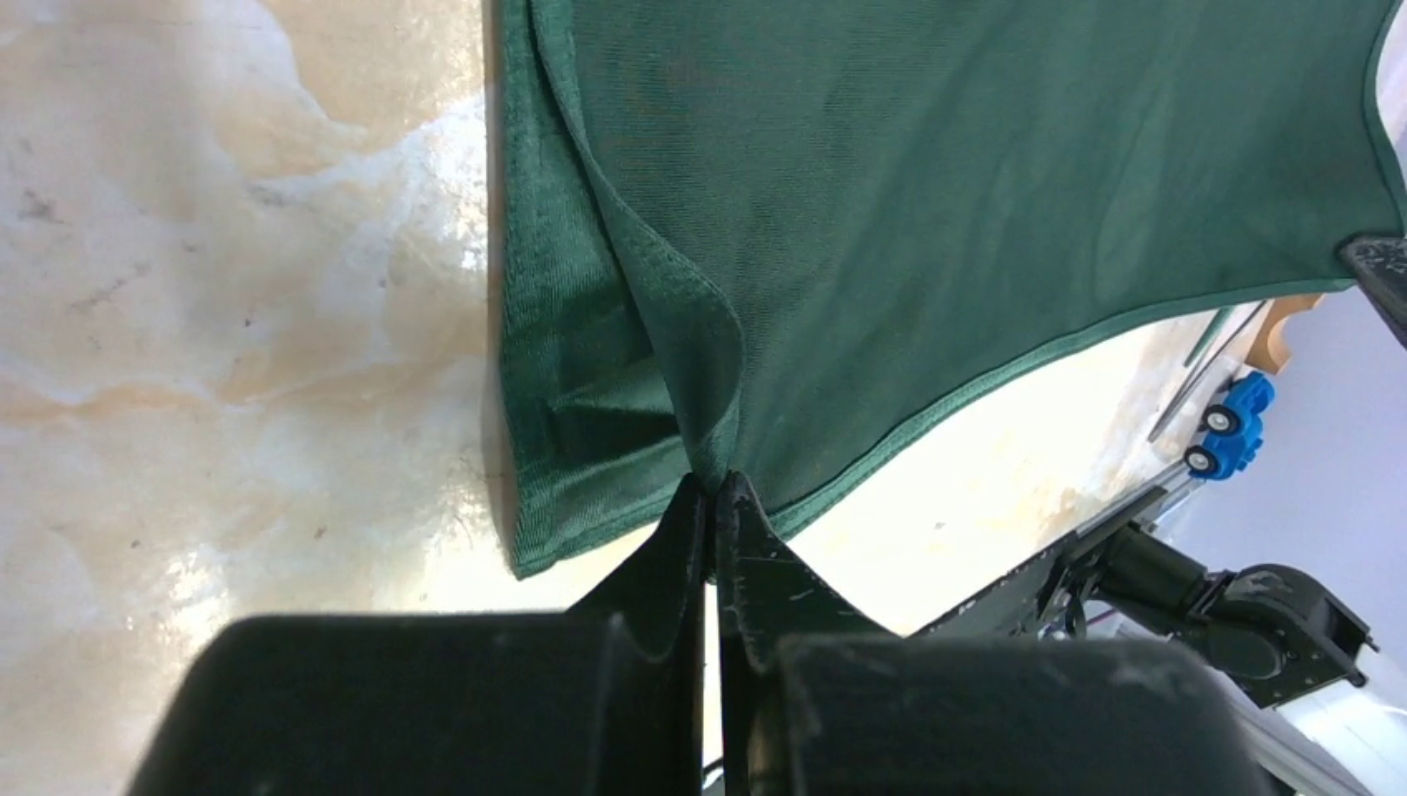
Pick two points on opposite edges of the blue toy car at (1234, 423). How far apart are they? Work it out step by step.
Real size ~ 9.8 cm
Edges: (1208, 478), (1259, 373)
Size in pixels = sqrt((1259 - 1208)**2 + (478 - 373)**2) = 117 px
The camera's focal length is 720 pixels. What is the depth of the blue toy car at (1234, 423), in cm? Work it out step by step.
Depth = focal length * real size / size in pixels = 720 * 9.8 / 117 = 60.3 cm
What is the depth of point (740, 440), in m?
0.181
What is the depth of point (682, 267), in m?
0.141
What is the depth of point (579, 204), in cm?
12.3
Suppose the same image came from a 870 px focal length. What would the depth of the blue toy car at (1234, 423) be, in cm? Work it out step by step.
Depth = focal length * real size / size in pixels = 870 * 9.8 / 117 = 72.9 cm
